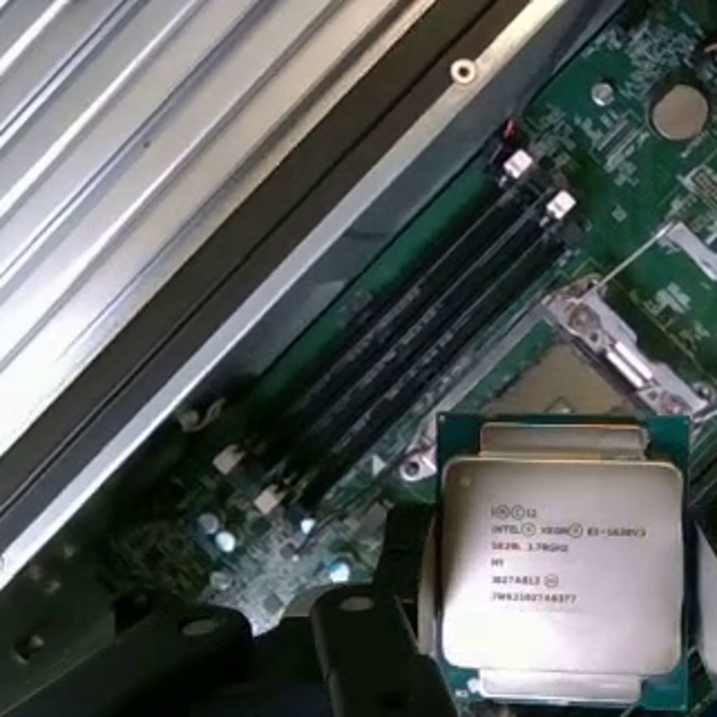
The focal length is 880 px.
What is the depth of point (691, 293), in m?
0.318
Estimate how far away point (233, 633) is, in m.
0.098
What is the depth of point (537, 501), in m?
0.140
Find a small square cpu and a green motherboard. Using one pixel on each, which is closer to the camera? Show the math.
Small square cpu: pixel (561, 510), depth ≈ 14.0 cm
Green motherboard: pixel (668, 144), depth ≈ 31.8 cm
Comparison: 14.0 < 31.8
Closer: small square cpu
